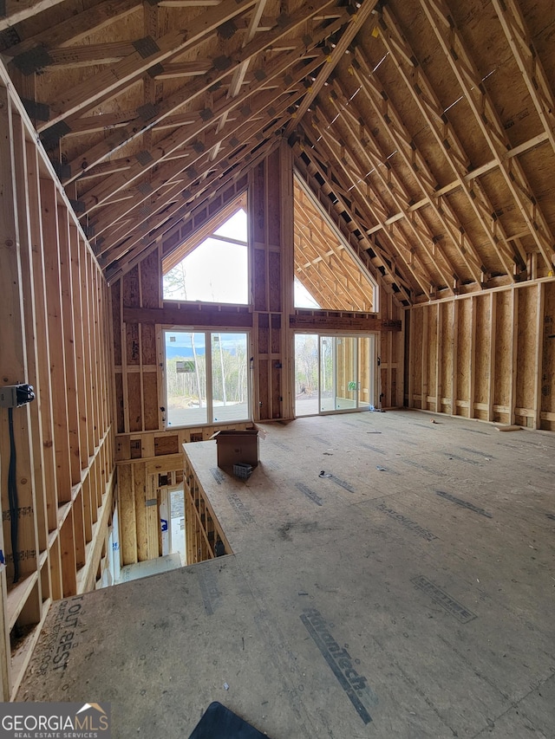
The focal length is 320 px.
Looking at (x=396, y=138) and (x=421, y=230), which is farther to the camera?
(x=421, y=230)

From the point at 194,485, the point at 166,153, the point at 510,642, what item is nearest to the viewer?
the point at 510,642

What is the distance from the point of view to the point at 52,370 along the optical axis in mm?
2564

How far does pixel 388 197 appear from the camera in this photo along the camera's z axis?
24.5ft

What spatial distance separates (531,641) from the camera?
1700 mm

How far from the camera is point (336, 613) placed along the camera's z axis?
1.89 metres

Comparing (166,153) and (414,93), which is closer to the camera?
(166,153)

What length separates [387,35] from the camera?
4.92 meters

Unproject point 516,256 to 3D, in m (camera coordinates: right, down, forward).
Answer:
(4.99, -2.35, 6.61)

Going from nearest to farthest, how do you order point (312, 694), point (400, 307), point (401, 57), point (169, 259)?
1. point (312, 694)
2. point (401, 57)
3. point (169, 259)
4. point (400, 307)

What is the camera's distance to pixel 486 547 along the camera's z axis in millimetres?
2529

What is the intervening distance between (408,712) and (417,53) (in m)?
7.74

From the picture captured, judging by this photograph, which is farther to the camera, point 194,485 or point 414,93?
point 414,93

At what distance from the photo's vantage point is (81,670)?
1572mm

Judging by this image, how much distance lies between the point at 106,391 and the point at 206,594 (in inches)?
173

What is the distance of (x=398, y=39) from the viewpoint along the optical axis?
4914 millimetres

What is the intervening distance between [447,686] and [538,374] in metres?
6.78

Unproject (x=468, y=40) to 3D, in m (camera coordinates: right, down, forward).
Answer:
(2.78, -4.80, 4.61)

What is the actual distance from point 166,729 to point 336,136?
29.5ft

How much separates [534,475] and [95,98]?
5825mm

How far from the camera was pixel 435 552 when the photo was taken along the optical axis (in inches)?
97.0

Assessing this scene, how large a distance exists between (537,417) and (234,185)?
822cm

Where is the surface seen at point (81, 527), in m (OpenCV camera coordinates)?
(-1.82, 1.47, 2.94)
